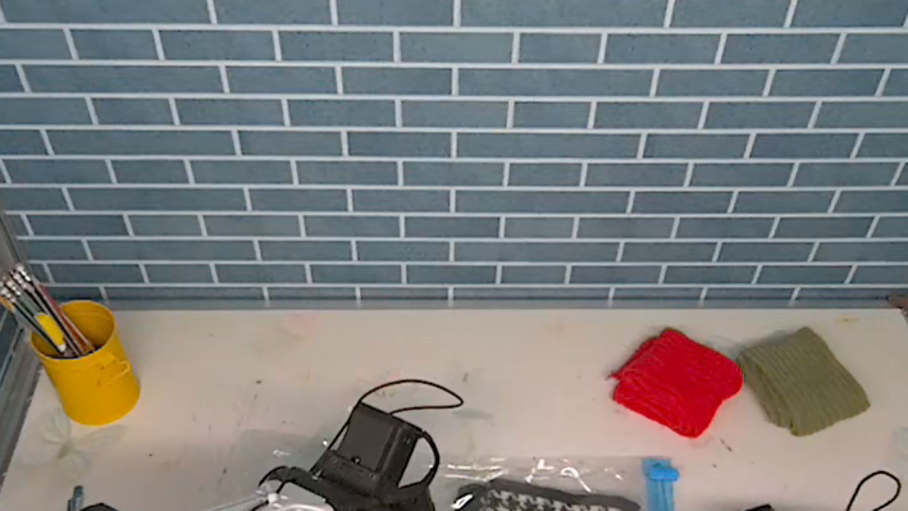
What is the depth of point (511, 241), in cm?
118.7
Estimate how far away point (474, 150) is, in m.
1.083
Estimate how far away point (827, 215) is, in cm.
116.3
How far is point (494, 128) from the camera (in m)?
1.055
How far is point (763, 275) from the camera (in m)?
1.237
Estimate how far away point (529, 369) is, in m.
1.163
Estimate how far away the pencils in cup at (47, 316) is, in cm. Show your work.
Actual size ≈ 11.6 cm
Opposite edges: (8, 277), (86, 356)
Size in the image = √((86 - 8)² + (356 - 277)²) = 111 px
Focal length ≈ 940 px
Distance from the camera = focal length · actual size / size in the image = 940 · 11.6 / 111 = 98.2 cm
